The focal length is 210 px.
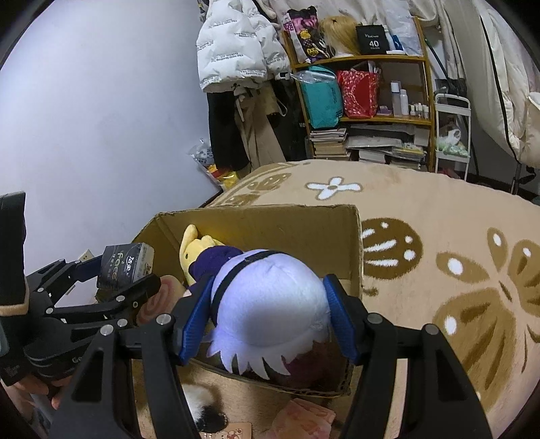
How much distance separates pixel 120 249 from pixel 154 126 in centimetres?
107.9

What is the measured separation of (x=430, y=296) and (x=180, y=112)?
133.8cm

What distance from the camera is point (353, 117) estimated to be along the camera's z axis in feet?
2.92

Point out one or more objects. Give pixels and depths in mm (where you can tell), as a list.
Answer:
- pink cloth (304,419)
- pink striped plush (159,301): 201 mm
- yellow plush (194,247): 225 mm
- blanket (439,270): 193 mm
- lilac-headed plush doll (270,304): 84 mm
- black tissue pack (125,265): 150 mm

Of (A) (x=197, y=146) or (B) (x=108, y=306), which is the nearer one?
(B) (x=108, y=306)

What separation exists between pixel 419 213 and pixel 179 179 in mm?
1193

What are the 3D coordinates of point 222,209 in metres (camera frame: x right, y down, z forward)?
(-0.048, -0.015, 0.212)

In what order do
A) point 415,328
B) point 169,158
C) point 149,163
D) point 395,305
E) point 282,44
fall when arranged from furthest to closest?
point 169,158 > point 149,163 > point 282,44 > point 395,305 > point 415,328

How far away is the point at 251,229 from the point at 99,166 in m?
1.03

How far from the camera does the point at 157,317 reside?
70mm

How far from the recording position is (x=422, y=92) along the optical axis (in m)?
0.74

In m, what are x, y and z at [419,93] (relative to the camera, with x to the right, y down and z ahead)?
(0.824, -0.721, 0.749)

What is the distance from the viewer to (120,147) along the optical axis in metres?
0.82

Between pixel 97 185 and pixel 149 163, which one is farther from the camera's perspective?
pixel 149 163

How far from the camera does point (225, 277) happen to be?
3.79 inches

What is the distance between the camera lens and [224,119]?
96.5 cm

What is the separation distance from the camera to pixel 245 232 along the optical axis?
223mm

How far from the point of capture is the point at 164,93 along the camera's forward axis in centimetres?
91.5
